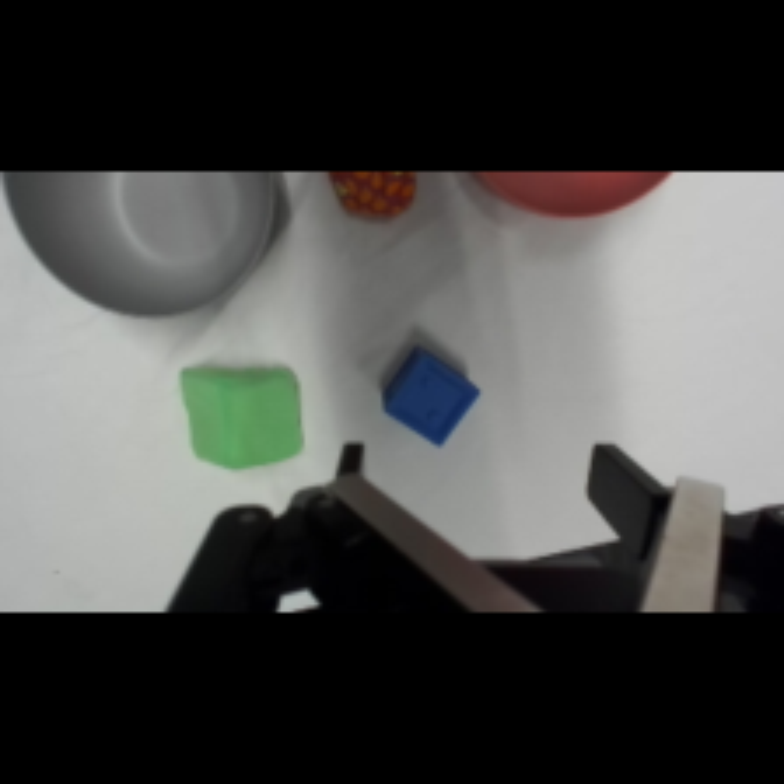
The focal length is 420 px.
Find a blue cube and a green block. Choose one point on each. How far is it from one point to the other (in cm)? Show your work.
Blue cube: pixel (425, 397), depth ≈ 33.2 cm
Green block: pixel (239, 418), depth ≈ 33.4 cm
Offset in the image plane ≈ 14.7 cm
Depth offset = 33.4 - 33.2 = 0.2 cm
Straight-line distance = √(offset in the image plane² + depth offset²) = √(14.7² + 0.2²) = 14.7 cm
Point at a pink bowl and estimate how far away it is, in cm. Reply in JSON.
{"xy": [561, 194], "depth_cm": 32.6}
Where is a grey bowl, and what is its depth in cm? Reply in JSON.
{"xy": [138, 243], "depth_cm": 33.9}
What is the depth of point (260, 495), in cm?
39.7
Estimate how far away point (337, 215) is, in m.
0.342
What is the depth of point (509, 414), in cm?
38.8
